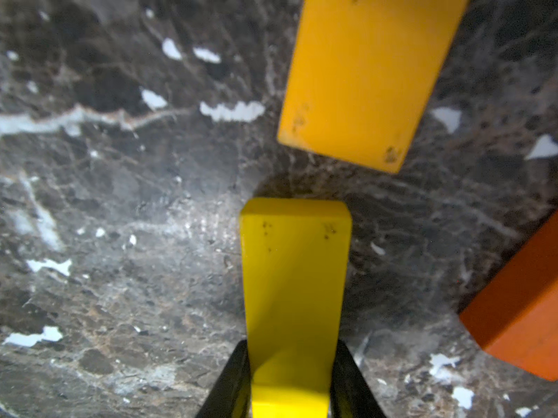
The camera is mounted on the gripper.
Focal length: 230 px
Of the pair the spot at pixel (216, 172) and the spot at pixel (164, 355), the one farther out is the spot at pixel (164, 355).
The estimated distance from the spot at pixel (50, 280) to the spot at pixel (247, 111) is 10 centimeters.
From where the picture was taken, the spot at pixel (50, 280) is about 10 centimeters away.
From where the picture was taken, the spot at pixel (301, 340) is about 8 centimeters away.
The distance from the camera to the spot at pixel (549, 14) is 5 centimeters.
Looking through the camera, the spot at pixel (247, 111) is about 7 centimeters away.
